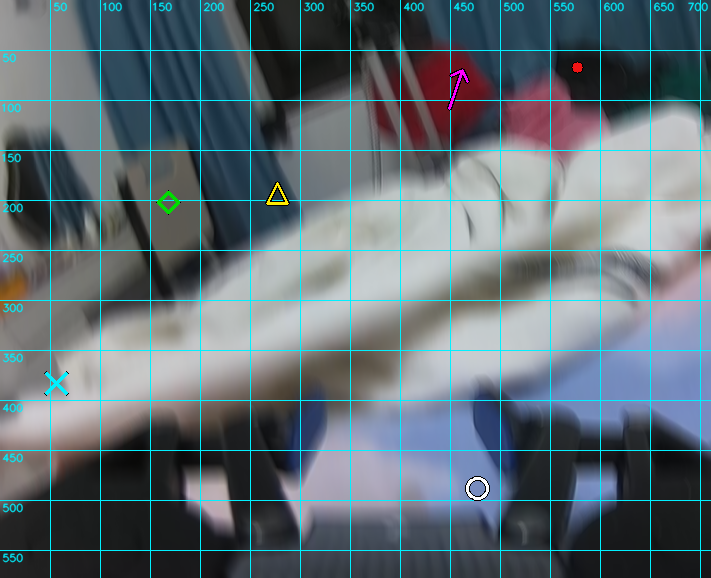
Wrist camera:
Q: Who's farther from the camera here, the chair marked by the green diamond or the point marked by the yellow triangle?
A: the point marked by the yellow triangle
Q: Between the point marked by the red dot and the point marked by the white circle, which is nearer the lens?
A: the point marked by the white circle
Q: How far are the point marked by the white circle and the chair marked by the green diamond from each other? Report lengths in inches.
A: approximately 49.7 inches
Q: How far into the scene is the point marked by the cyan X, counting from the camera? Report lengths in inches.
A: approximately 40.6 inches
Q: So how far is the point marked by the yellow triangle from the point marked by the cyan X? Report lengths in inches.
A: approximately 41.3 inches
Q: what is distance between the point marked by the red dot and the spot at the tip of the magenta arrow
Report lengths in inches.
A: approximately 16.3 inches
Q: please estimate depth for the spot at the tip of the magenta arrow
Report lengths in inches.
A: approximately 44.6 inches
